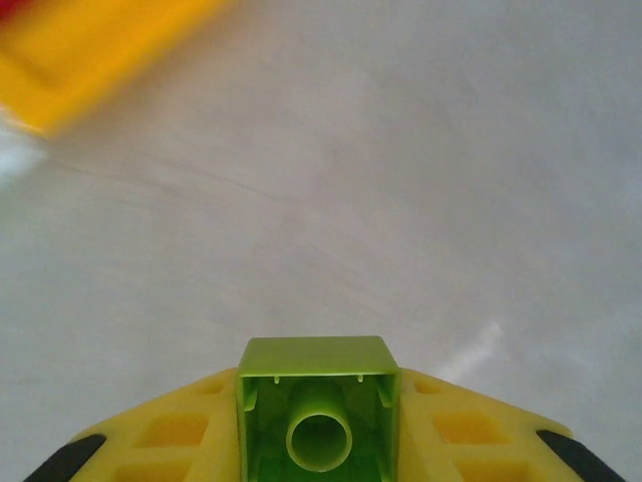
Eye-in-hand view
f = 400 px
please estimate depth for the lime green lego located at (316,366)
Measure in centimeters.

The camera is 7.8 cm from the lime green lego located at (316,366).

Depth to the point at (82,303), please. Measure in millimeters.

It's roughly 165 mm from the lens.

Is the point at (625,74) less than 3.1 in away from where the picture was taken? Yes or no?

no

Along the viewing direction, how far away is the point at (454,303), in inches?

Somewhere near 6.9 in.

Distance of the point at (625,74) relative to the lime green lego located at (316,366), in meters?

About 0.215 m.

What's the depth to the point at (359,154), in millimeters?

178 mm from the camera.

